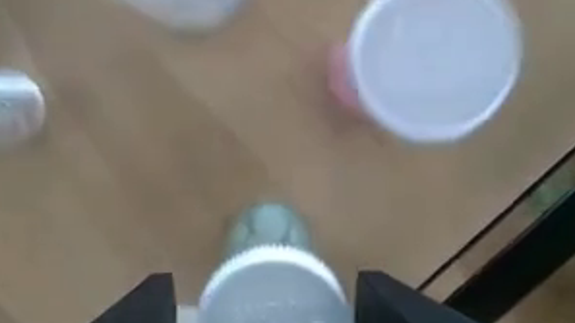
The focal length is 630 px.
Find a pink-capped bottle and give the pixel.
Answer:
(434, 55)

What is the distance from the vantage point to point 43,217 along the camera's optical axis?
0.163m

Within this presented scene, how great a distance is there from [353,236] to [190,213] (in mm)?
43

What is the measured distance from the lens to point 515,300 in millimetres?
138

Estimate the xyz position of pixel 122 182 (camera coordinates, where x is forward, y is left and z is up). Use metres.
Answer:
(0.164, 0.044, -0.006)

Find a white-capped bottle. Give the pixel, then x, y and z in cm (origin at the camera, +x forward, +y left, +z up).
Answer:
(273,322), at (10.7, 0.3, -2.8)

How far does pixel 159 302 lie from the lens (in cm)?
8.8

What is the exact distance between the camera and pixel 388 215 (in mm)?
168

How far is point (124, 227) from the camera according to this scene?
16.5 cm

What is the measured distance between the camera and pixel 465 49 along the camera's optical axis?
0.334 ft

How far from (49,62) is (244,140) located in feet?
0.181

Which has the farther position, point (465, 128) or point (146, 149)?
point (146, 149)

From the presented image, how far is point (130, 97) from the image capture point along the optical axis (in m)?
0.162

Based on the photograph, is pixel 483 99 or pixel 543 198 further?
pixel 543 198

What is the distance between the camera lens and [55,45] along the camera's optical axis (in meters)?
0.159

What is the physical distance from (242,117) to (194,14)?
3.3 centimetres

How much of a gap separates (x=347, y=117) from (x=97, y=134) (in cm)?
6.5

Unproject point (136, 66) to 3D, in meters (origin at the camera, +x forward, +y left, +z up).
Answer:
(0.161, 0.040, 0.025)
